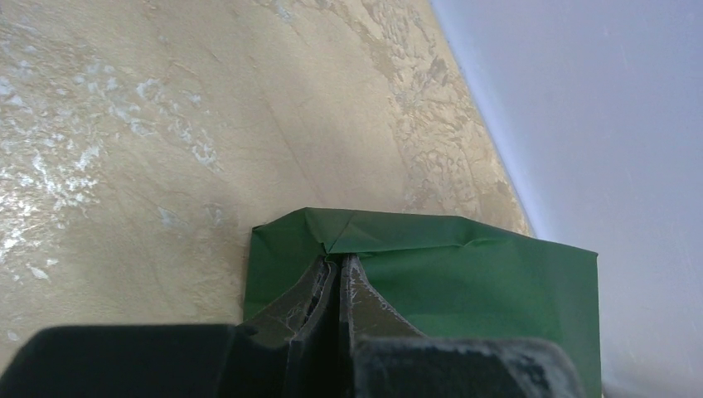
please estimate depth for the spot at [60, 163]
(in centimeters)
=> Depth: 15.1 cm.
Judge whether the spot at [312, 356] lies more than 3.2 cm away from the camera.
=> Yes.
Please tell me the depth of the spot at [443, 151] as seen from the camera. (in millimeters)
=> It's 292 mm away.
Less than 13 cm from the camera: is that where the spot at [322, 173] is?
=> No.
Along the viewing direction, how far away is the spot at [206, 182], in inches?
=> Estimated at 7.3 in.
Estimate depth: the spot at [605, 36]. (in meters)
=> Estimated at 0.253 m.
